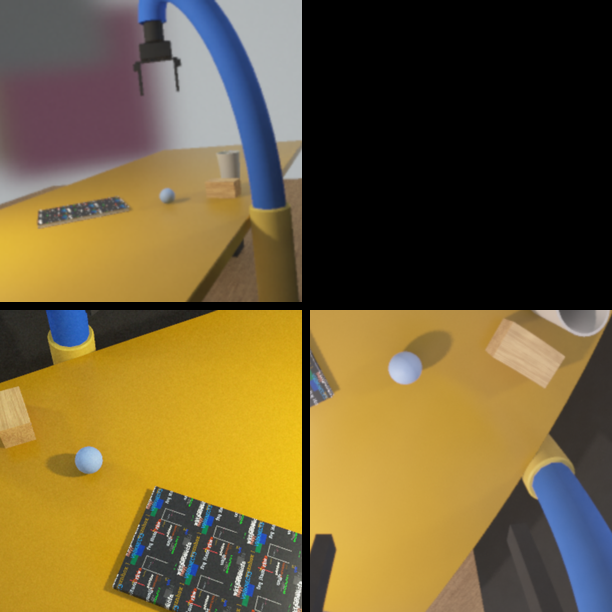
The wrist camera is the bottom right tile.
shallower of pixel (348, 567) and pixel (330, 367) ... pixel (330, 367)
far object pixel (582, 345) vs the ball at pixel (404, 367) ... pixel (582, 345)
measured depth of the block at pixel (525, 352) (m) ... 0.361
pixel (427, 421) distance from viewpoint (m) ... 0.442
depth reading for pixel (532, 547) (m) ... 0.133
